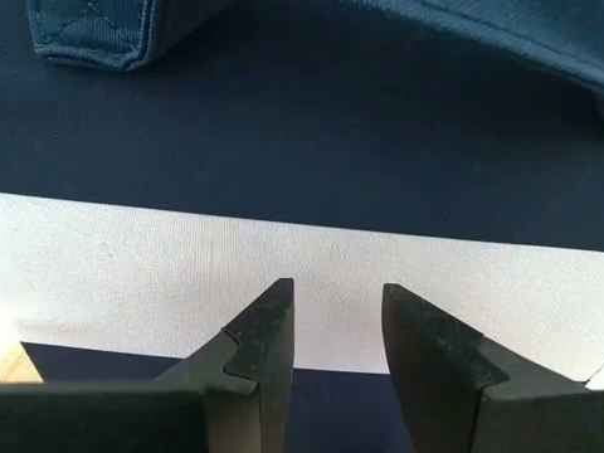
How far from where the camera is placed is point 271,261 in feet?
0.401

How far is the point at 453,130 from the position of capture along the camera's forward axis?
101 mm

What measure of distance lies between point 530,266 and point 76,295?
14.2cm

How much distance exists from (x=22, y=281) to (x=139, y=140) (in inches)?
2.62

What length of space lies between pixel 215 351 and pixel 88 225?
0.232ft

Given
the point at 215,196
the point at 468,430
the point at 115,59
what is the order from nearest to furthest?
1. the point at 468,430
2. the point at 115,59
3. the point at 215,196

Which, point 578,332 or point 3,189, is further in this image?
point 578,332

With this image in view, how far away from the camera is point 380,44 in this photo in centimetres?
9.0

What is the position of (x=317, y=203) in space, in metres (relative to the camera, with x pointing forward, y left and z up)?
(0.111, -0.004, 0.006)

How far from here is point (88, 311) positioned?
135 mm

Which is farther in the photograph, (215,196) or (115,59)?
(215,196)

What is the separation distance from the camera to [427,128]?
101 mm

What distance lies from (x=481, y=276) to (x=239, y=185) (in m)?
0.077

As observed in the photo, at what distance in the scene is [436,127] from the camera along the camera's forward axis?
0.101 meters

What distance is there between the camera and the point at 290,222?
0.114m

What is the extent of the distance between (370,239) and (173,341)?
0.080m

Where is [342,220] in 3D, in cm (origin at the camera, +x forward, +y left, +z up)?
(11.4, -1.1, 0.2)

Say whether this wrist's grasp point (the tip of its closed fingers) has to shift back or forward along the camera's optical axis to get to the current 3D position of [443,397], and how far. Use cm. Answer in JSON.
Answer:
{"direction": "back", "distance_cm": 3.9}

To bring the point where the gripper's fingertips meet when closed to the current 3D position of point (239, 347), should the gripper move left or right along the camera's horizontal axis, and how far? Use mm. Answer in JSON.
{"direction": "left", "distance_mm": 20}

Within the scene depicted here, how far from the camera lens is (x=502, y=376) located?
0.061 meters

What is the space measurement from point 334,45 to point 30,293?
120 mm

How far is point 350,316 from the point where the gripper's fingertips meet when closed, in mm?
28

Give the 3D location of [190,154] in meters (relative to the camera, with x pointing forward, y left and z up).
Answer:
(0.104, 0.028, 0.018)

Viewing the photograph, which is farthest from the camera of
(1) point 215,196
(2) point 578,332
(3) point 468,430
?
(2) point 578,332

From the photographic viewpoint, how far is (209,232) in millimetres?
117

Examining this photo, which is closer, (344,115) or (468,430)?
(468,430)

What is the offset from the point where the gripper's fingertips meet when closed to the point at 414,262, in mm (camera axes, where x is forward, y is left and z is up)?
(13, -24, 8)
